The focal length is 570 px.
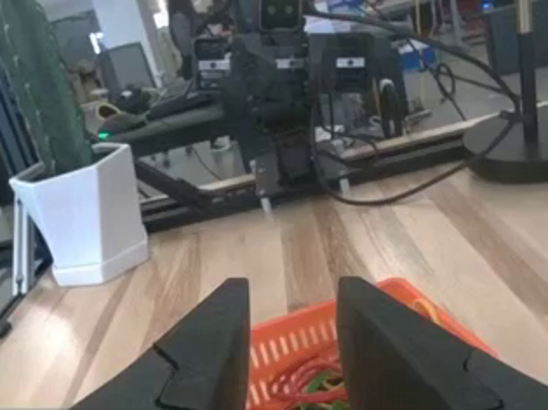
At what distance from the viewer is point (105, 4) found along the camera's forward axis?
13.984 ft

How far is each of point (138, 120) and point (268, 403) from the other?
3.373ft

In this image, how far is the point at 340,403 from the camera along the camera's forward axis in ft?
1.129

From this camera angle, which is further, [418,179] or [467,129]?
[467,129]

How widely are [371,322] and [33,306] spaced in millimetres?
629

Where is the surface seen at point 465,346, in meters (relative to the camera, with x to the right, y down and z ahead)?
(0.026, 0.019, 0.078)

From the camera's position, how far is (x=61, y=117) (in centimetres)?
62.0

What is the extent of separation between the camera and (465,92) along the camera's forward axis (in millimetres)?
3368

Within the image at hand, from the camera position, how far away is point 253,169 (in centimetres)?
84.3

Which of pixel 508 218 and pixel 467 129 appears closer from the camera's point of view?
pixel 508 218

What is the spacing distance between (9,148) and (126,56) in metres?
3.578

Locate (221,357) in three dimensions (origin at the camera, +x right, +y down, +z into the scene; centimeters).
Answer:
(-0.7, 1.9, 7.1)

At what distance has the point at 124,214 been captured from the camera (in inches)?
26.09

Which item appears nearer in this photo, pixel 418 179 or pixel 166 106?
pixel 418 179

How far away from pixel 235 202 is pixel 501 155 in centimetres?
33.6

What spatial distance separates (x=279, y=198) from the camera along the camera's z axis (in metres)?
0.767

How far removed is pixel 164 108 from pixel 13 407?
3.125ft

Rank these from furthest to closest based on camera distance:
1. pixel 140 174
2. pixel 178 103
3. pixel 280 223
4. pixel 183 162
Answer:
1. pixel 178 103
2. pixel 183 162
3. pixel 140 174
4. pixel 280 223

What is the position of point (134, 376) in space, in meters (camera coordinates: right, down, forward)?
(-0.017, 0.020, 0.066)

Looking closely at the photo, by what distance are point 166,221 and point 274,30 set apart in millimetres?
312

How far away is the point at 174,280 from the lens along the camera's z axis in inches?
24.05

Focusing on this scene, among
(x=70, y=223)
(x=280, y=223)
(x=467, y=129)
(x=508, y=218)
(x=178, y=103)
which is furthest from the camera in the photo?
(x=178, y=103)

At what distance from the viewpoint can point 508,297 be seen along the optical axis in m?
0.440
